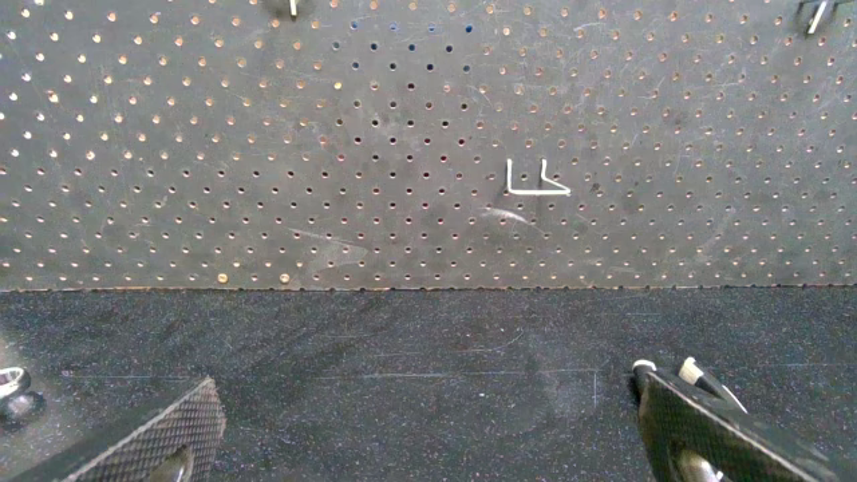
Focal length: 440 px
How far does the pegboard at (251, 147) sit to either side of the jaws? No need to be exact. Tell me briefly. It comes to 0.14 m left.
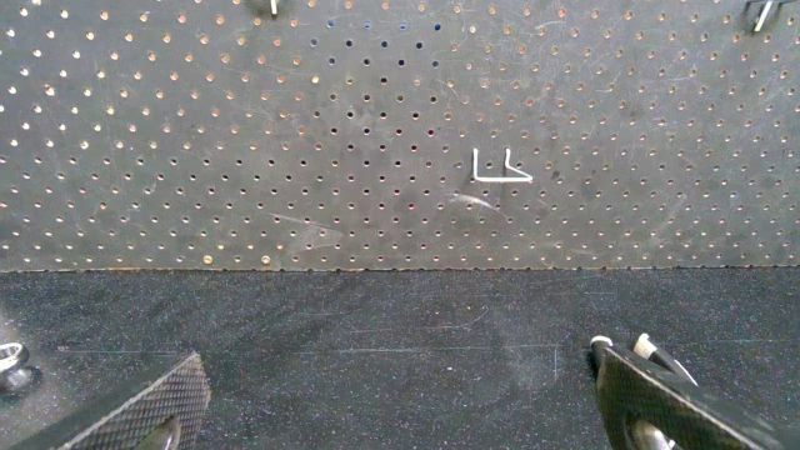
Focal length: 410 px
How far does the pegboard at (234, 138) sit to either side of the jaws? No need to be exact. Tell me briefly. It comes to 0.14 m left.
